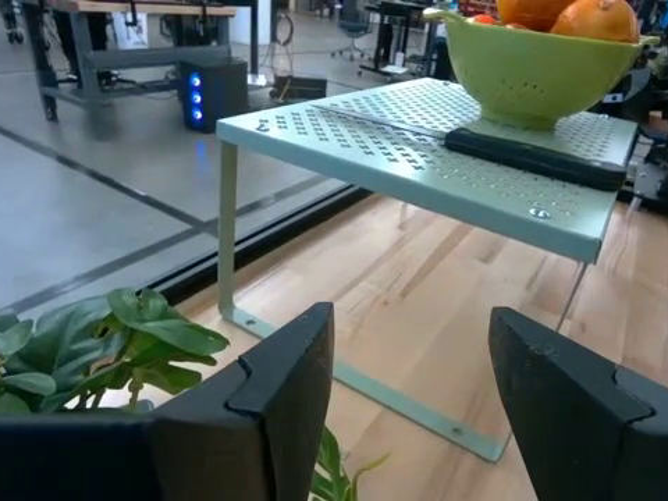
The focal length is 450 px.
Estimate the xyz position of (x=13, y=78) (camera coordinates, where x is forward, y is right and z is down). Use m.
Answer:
(4.206, -2.809, -1.512)

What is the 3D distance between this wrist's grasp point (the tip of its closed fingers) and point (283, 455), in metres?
0.05

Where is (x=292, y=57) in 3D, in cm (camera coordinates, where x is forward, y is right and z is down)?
(492.7, -43.4, -208.2)

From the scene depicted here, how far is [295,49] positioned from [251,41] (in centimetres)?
98.0

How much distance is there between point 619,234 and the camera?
0.54 m

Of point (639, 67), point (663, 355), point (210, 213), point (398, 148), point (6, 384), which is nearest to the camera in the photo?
point (6, 384)

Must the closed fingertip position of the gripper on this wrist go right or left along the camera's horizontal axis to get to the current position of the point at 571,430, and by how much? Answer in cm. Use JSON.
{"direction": "right", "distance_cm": 1.8}

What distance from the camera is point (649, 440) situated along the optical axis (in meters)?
0.05

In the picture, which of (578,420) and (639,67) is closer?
(578,420)

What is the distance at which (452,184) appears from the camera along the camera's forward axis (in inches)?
8.70

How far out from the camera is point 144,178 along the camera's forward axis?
280.2cm

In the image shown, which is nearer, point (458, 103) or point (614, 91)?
point (458, 103)

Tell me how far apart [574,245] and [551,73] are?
0.18 meters

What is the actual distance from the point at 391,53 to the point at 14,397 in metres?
5.74

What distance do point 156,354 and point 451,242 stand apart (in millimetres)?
373

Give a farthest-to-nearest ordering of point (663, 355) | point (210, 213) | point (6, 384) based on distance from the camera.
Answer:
point (210, 213), point (663, 355), point (6, 384)

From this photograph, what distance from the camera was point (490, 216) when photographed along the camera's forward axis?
7.89 inches

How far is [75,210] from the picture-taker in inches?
94.71

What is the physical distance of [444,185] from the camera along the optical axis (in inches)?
8.57

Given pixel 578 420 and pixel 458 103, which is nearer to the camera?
pixel 578 420

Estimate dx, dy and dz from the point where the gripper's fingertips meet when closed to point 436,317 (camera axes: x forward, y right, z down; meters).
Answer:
(0.263, 0.066, 0.036)

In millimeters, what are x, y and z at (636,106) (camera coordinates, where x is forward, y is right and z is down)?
(447, 320, -153)

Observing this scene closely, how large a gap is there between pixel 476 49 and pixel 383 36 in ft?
17.73

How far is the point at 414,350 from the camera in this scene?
0.34 m

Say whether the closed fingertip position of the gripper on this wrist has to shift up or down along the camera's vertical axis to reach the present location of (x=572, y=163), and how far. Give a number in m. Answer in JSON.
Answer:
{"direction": "up", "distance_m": 0.069}

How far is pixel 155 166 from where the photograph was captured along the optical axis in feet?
9.78

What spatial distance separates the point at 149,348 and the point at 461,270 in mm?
330
